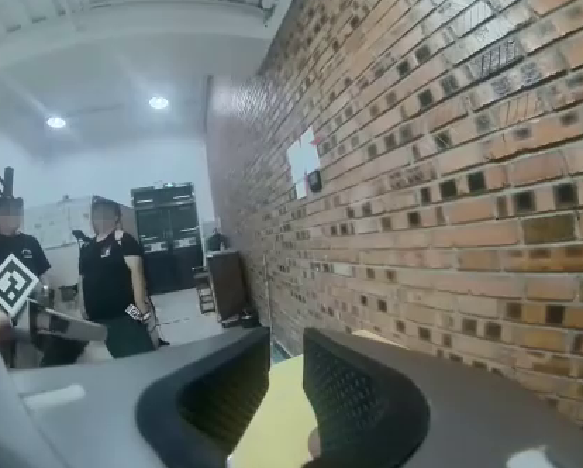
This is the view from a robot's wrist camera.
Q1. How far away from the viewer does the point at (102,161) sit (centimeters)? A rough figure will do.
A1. Looks like 410 cm.

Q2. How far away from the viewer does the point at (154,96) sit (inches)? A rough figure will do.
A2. Approximately 170 in.

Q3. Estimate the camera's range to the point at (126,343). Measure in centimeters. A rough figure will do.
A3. The camera is 127 cm from the point at (126,343).

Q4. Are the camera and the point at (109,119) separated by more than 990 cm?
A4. no

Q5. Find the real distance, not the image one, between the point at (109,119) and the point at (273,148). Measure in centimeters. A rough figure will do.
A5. 582 cm or so.

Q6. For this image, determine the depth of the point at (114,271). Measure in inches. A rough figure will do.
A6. The point at (114,271) sits about 48 in away.

